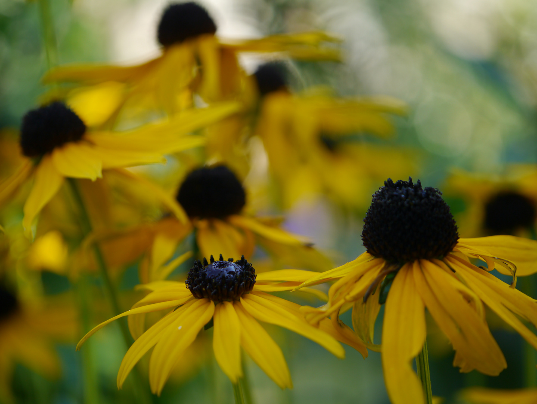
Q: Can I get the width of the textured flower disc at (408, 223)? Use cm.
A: Somewhere near 1.7 centimeters.
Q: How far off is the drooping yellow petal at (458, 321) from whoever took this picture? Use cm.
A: Close to 13.6 centimeters.
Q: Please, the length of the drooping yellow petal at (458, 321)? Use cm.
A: 2.5 centimeters or so.
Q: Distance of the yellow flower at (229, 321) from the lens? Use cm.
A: About 14.5 centimeters.
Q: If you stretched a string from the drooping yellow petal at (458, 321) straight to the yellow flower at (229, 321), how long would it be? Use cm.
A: About 4.2 centimeters.
